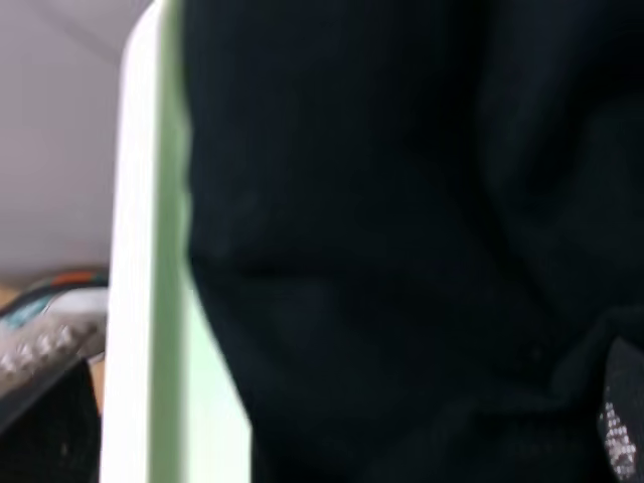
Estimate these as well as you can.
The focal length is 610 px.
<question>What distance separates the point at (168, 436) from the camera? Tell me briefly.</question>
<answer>The point at (168, 436) sits 21.8 centimetres from the camera.</answer>
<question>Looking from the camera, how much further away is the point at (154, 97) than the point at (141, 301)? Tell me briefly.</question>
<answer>The difference in camera distance, the point at (154, 97) minus the point at (141, 301), is 4.1 centimetres.</answer>
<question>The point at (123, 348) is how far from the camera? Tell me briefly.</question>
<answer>From the viewpoint of this photo, the point at (123, 348) is 24.6 centimetres away.</answer>
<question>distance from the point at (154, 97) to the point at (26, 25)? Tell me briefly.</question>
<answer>Measured point to point, the point at (154, 97) and the point at (26, 25) are 14.2 centimetres apart.</answer>
